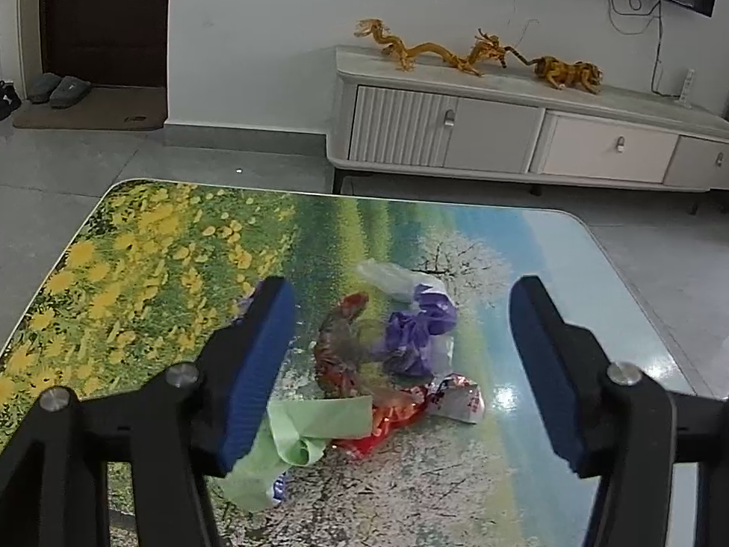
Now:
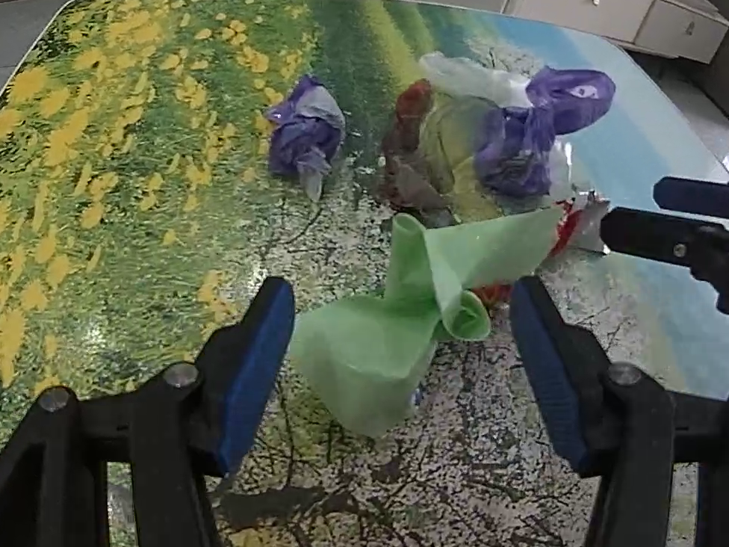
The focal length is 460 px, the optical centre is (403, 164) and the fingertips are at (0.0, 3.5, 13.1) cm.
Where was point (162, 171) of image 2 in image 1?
[164, 335]
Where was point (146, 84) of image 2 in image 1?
[162, 269]
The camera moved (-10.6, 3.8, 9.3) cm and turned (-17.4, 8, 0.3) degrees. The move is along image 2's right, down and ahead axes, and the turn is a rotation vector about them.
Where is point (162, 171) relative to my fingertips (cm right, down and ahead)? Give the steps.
Same point in image 1: (164, 335)
Lens distortion: too large to triangulate
Depth by eye ≈ 21.1 cm
Right of the camera ≈ -12.2 cm
Down from the camera ≈ 0.3 cm
From the fingertips = (right, down, depth) - fingertips = (-12.2, 0.3, 21.1) - (0.0, 3.5, 13.1) = (-12.2, -3.2, 8.0) cm
Between the fingers? no
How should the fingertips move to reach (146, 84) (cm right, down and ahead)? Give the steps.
Same point in image 1: (162, 269)
Lens distortion: too large to triangulate
Depth by eye ≈ 25.8 cm
Right of the camera ≈ -16.5 cm
Down from the camera ≈ -5.2 cm
From the fingertips = (right, down, depth) - fingertips = (-16.5, -5.2, 25.8) - (0.0, 3.5, 13.1) = (-16.5, -8.7, 12.7) cm
Between the fingers? no
